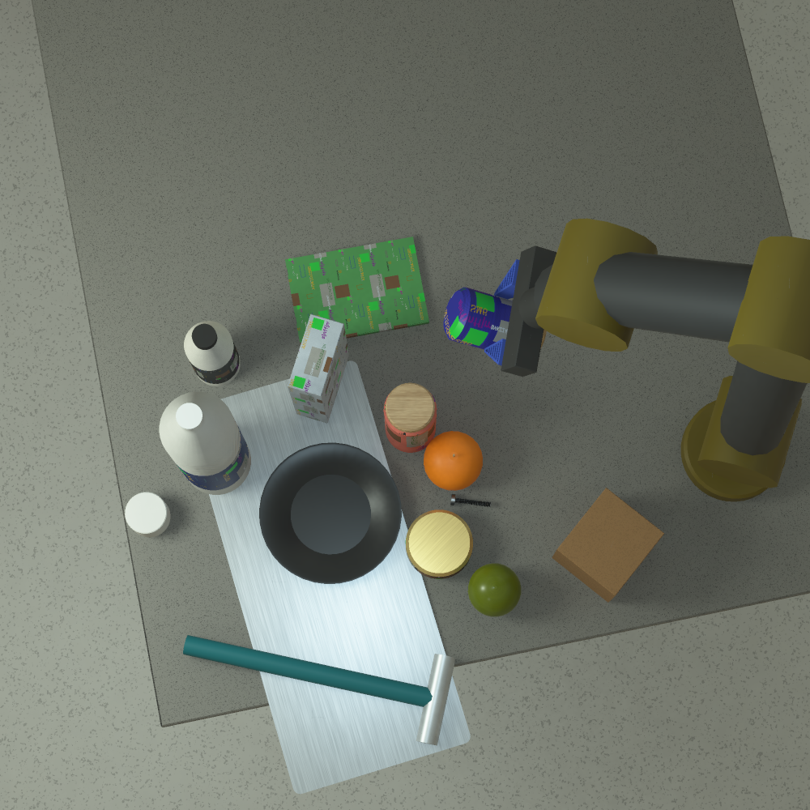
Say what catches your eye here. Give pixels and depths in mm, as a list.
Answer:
- hammer (342, 679): 2390 mm
- bolt (468, 501): 2451 mm

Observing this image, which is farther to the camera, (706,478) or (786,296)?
(706,478)

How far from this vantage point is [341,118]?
8.401 feet

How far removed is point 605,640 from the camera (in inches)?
132.07

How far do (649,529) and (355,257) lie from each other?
524 mm

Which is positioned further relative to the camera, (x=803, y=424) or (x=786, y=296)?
(x=803, y=424)

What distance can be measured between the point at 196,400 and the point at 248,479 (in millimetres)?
272

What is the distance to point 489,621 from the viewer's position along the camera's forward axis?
7.976ft

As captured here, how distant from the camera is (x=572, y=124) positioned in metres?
2.557

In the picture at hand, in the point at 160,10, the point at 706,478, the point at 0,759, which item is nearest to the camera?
the point at 706,478

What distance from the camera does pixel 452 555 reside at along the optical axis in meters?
2.410

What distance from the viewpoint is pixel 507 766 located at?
10.872 feet

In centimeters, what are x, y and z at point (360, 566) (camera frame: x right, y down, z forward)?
(-5.7, 20.4, 242.9)

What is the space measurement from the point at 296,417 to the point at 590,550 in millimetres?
419

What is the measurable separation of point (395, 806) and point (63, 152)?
4.402ft

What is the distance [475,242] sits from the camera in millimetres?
2527

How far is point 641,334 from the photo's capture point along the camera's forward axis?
2502 millimetres

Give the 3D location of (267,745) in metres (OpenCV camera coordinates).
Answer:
(-0.237, 0.588, 3.323)
